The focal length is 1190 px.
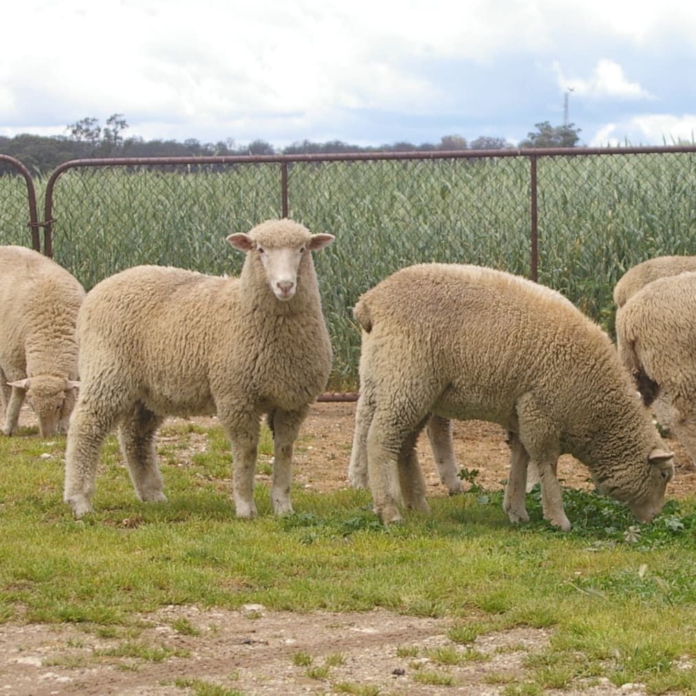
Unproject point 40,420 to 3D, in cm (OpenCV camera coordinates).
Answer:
(-263, 62, 1020)

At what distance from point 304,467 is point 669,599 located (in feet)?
14.0

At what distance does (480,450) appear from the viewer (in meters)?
10.3

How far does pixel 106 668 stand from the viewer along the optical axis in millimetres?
4840

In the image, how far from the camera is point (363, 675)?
15.7 feet

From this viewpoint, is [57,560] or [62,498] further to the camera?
[62,498]

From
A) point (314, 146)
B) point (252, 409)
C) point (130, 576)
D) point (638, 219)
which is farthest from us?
point (314, 146)

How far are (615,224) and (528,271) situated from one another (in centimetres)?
111

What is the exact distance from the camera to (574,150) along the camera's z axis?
11008mm

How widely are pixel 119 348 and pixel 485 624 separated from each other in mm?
3363

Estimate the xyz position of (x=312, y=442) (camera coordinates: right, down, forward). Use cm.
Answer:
(-31, 83, 1041)

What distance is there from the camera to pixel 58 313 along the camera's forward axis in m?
10.6

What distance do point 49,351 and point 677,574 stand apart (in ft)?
19.9

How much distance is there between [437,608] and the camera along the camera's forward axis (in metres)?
5.62

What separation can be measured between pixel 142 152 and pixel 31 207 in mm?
9287

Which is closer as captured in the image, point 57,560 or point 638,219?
point 57,560

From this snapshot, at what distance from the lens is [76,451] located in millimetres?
7711

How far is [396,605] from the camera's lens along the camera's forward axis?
5699 mm

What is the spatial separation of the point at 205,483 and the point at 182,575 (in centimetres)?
282

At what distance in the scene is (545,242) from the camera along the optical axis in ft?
41.8

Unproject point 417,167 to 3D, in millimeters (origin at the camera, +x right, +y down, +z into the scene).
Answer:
(781, -2025, 13383)

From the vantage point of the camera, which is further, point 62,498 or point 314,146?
point 314,146

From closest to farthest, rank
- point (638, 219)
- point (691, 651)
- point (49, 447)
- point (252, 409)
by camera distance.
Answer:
point (691, 651), point (252, 409), point (49, 447), point (638, 219)
